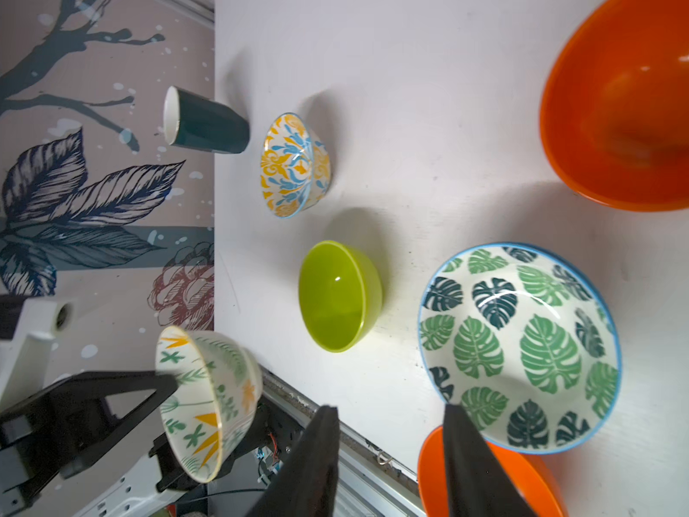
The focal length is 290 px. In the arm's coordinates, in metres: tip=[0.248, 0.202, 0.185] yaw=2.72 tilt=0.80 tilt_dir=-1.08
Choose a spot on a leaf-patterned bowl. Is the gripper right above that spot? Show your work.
Leaf-patterned bowl: pixel (520, 345)
Spot straight below the gripper: (523, 327)
Offset right in the image ≈ -0.002 m
Offset up in the image ≈ -0.014 m
Image right, in the arm's axes = (cos(yaw), sin(yaw)) = (cos(2.72), sin(2.72)) = (-0.912, 0.409)
Image up, in the arm's axes = (-sin(yaw), cos(yaw)) = (-0.409, -0.912)
Move = offset right × image right + offset up × image up = -0.002 × (-0.912, 0.409) + (-0.014) × (-0.409, -0.912) = (0.008, 0.012) m
Goal = tip + move = (0.248, 0.202) + (0.008, 0.012) = (0.256, 0.214) m
Length of the move = √(0.008² + 0.012²) = 0.014 m
Lined up (within 0.02 m)? 0.014 < 0.02, so yes
